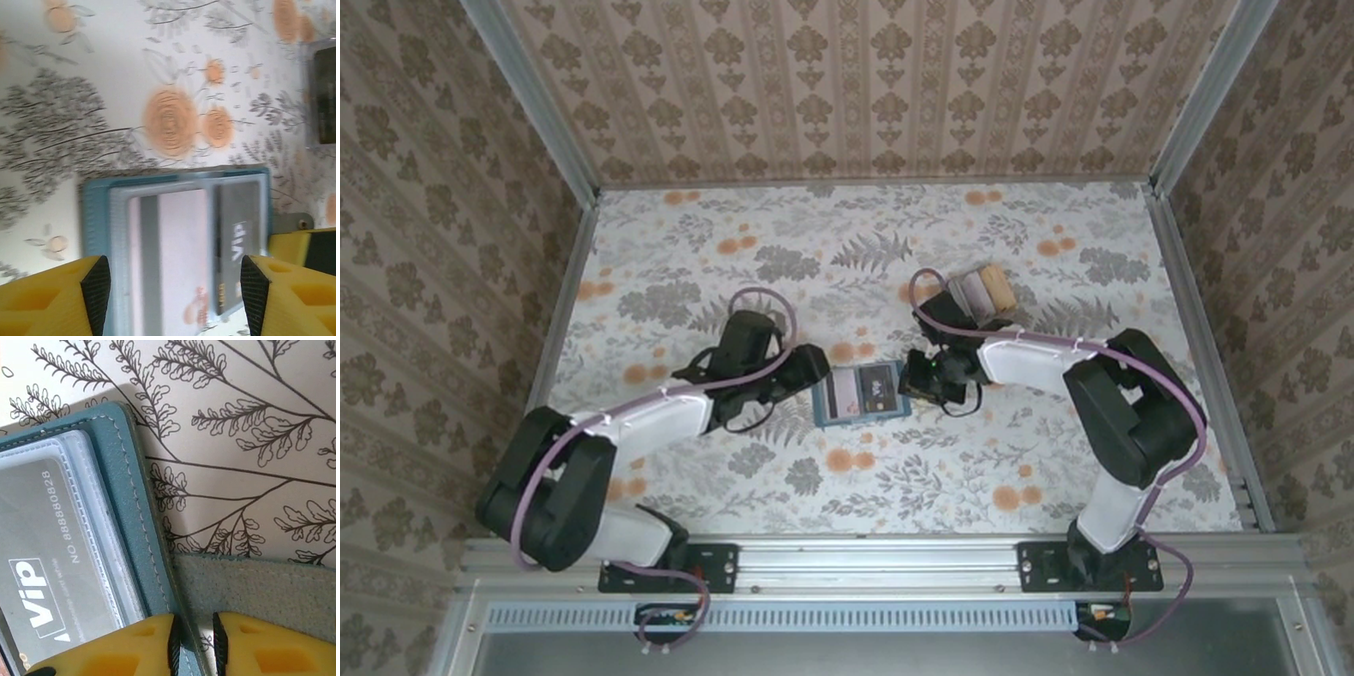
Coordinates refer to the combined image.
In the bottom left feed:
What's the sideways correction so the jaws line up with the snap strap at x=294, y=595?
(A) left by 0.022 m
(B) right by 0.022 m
B
